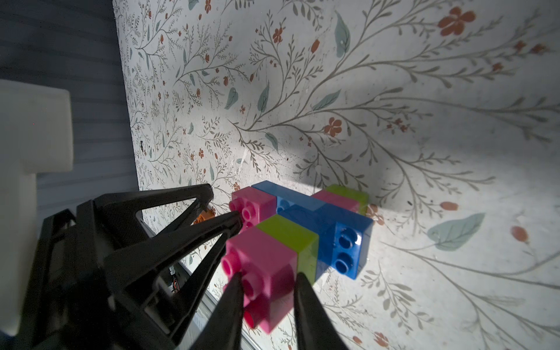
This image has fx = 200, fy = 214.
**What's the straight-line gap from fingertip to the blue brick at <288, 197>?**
2.5 inches.

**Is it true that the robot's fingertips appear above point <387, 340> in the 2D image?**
Yes.

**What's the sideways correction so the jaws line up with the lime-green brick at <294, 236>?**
0.4 inches to the right.

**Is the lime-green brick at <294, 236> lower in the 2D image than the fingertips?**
No.

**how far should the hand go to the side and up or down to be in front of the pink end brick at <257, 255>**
0.3 inches to the left / 0.6 inches up.

